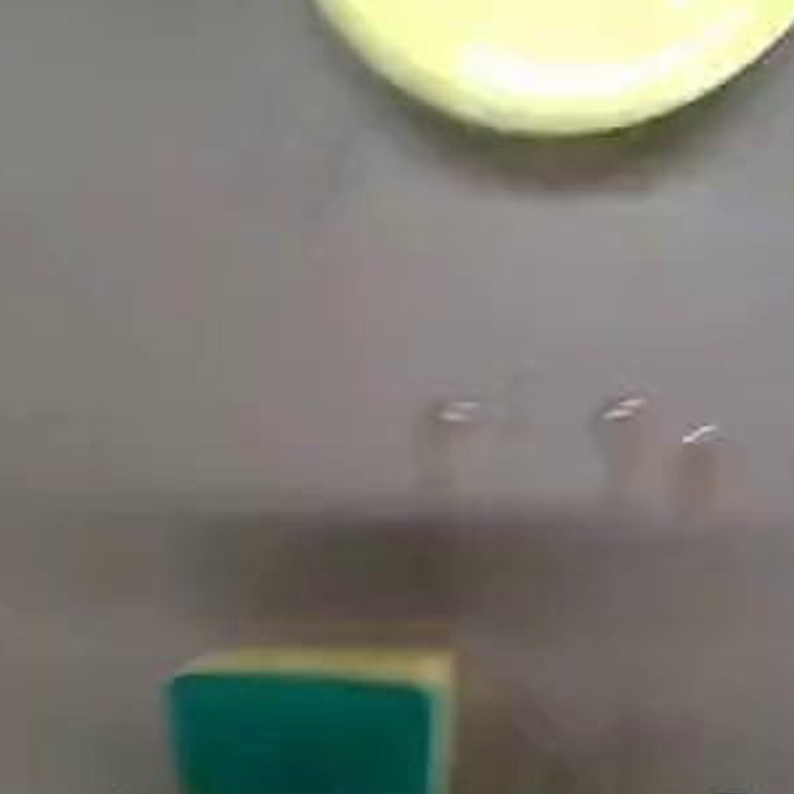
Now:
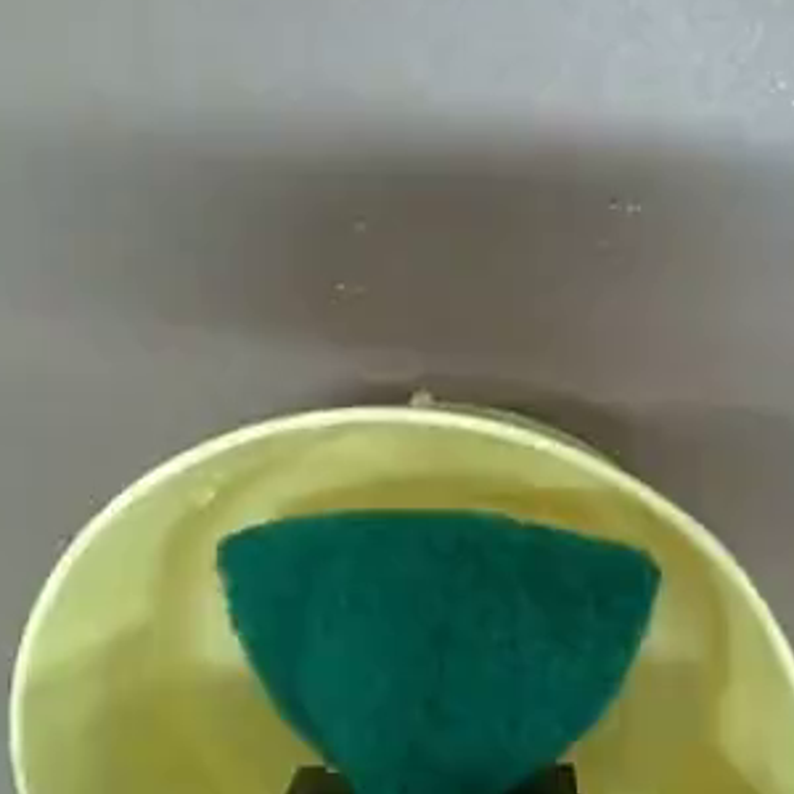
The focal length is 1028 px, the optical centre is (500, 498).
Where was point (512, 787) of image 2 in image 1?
moved
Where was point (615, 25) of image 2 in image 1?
out of view
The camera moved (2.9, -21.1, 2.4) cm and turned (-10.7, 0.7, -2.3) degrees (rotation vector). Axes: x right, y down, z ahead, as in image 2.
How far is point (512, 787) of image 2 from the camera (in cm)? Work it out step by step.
In image 1: it moved, so can't triangulate
Depth by eye: about 12.8 cm
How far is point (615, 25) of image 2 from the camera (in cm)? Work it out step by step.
In image 1: out of view, so can't triangulate
Depth by eye: about 15.5 cm
